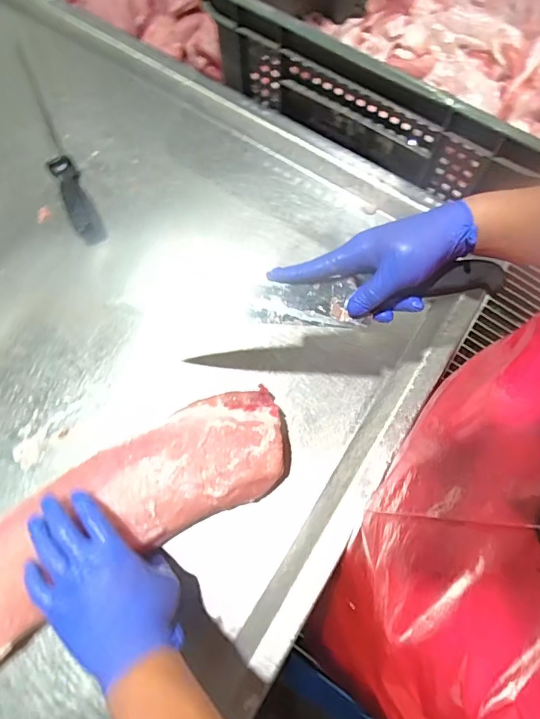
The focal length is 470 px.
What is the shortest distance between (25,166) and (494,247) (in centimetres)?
63.1

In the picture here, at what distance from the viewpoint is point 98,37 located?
2.323 feet

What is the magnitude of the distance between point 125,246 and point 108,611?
429mm

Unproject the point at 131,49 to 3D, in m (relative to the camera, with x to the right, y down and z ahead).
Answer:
(-0.209, -0.469, 0.698)

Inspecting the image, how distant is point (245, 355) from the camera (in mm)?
588

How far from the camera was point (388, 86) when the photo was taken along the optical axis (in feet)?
1.73

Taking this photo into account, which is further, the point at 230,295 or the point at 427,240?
the point at 230,295

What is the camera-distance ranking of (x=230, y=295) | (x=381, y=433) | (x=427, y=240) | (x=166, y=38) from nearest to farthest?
1. (x=427, y=240)
2. (x=381, y=433)
3. (x=230, y=295)
4. (x=166, y=38)

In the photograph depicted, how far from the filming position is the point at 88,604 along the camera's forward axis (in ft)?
1.38

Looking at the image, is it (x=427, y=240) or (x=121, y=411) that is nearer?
(x=427, y=240)

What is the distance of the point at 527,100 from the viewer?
632 millimetres

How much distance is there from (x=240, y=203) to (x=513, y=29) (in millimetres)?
475

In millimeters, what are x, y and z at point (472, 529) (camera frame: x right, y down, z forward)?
(116, 97, 269)

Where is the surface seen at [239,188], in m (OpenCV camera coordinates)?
(-0.042, -0.244, 0.658)

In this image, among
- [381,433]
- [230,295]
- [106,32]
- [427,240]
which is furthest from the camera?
[106,32]

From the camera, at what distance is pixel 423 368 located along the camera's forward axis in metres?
0.55

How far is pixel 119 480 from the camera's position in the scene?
19.83 inches

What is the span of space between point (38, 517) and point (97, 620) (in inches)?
4.87

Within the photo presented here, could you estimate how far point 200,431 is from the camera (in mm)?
515

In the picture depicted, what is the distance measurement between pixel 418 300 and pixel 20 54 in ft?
2.40

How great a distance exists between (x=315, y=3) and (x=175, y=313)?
0.66m

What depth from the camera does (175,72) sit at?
0.68 m

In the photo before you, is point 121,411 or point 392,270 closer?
point 392,270
